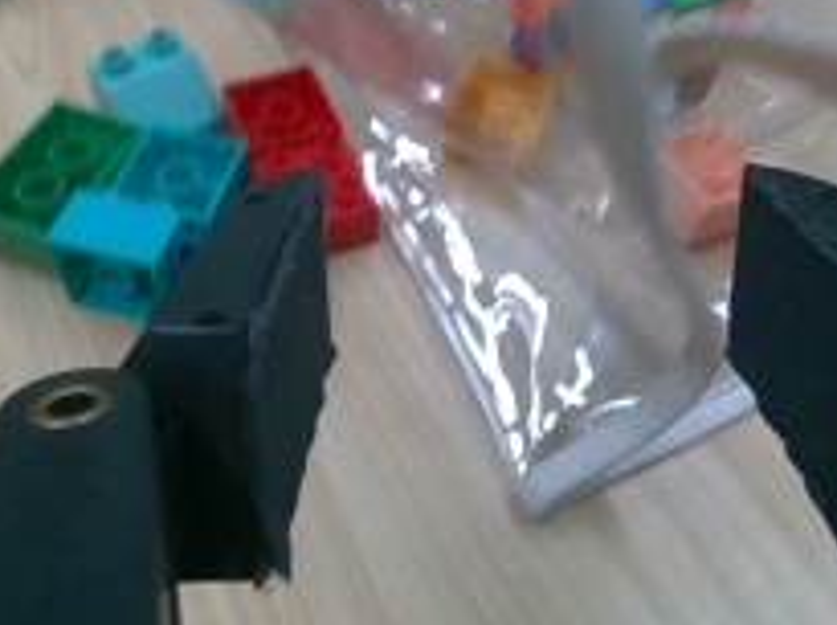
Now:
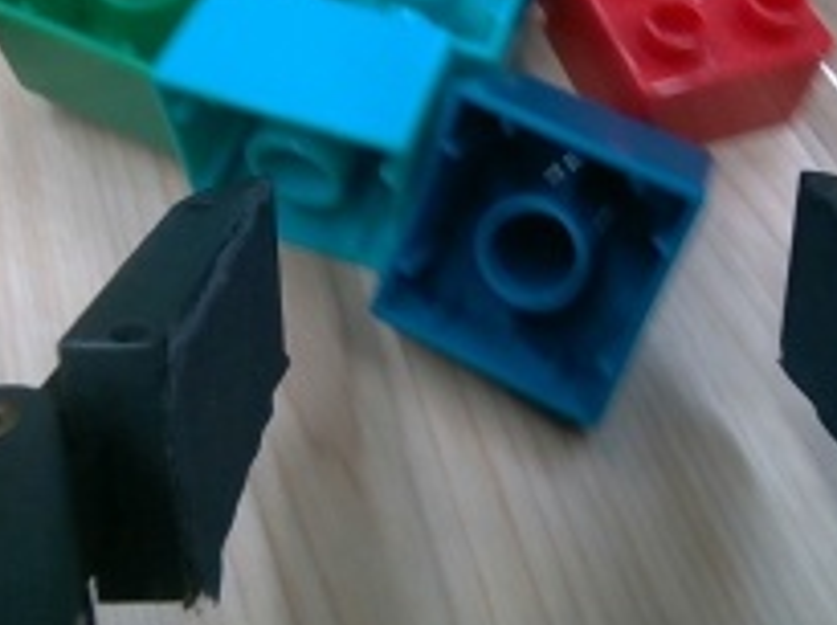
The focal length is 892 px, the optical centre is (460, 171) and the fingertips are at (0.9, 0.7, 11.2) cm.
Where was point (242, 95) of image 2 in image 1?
[87, 246]
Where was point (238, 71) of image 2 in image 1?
[85, 235]
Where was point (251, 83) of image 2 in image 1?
[90, 240]
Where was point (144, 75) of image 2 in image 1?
[41, 239]
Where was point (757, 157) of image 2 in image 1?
[357, 262]
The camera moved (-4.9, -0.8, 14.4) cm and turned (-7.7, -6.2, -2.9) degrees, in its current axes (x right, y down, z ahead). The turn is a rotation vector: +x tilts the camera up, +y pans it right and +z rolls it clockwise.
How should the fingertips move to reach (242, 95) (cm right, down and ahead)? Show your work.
In image 1: (87, 246)
Lens distortion: too large to triangulate
Depth by eye ≈ 10.1 cm
Right of the camera = (x - centre x) * depth / focal length = (242 - 460) * 10.1 / 892 = -2.5 cm
Down from the camera = (y - centre y) * depth / focal length = (95 - 171) * 10.1 / 892 = -0.9 cm
Offset = (right, down, depth) - fingertips = (-2.5, -0.9, 10.1) - (0.9, 0.7, 11.2) = (-3.4, -1.6, -1.1) cm
Would closing now pinch that exact spot? maybe
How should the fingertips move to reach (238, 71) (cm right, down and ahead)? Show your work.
In image 1: (85, 235)
Lens distortion: too large to triangulate
Depth by eye ≈ 10.3 cm
Right of the camera = (x - centre x) * depth / focal length = (238 - 460) * 10.3 / 892 = -2.6 cm
Down from the camera = (y - centre y) * depth / focal length = (71 - 171) * 10.3 / 892 = -1.2 cm
Offset = (right, down, depth) - fingertips = (-2.6, -1.2, 10.3) - (0.9, 0.7, 11.2) = (-3.5, -1.9, -0.9) cm
Would closing now pinch that exact spot? no
